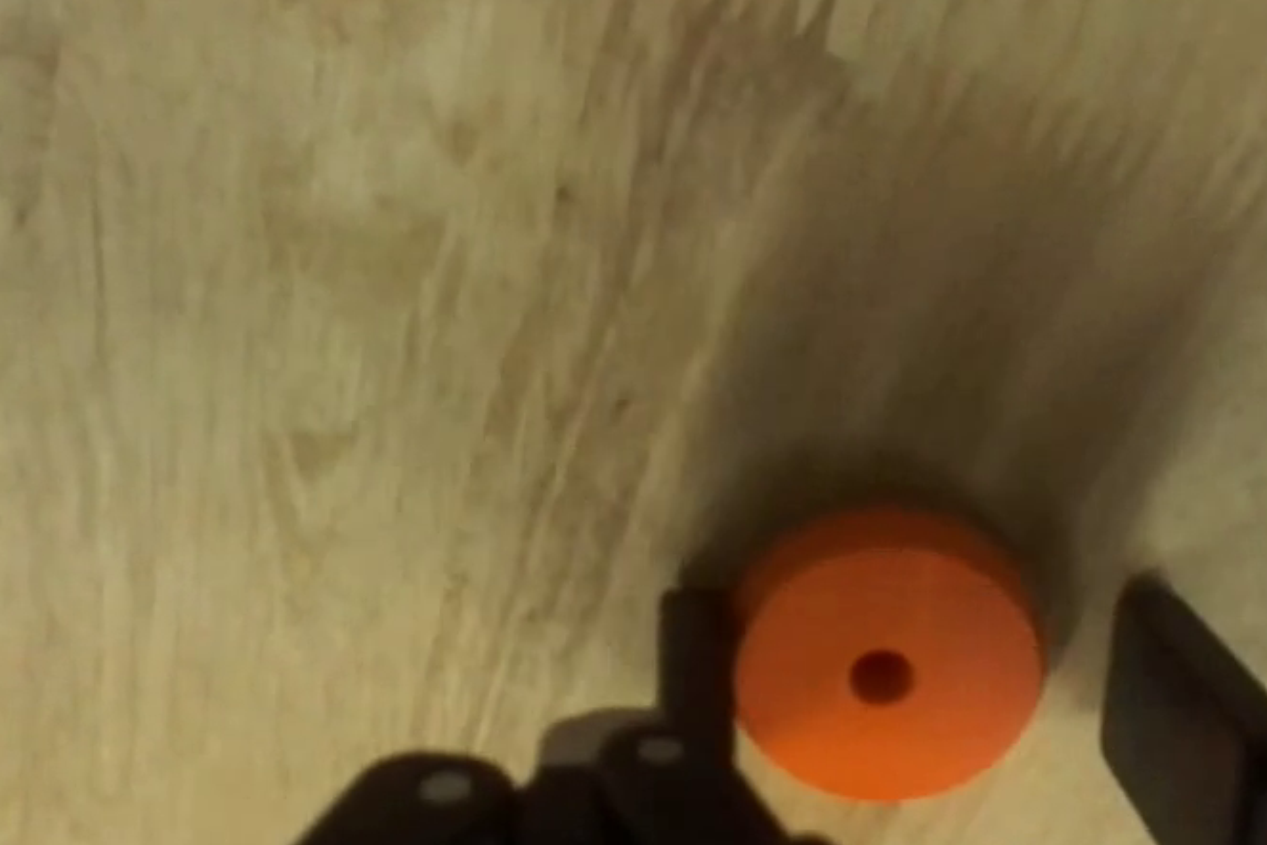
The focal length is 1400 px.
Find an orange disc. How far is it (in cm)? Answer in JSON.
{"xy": [887, 616], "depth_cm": 15.5}
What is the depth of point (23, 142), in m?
0.147
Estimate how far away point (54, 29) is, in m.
0.141
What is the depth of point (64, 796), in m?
0.188
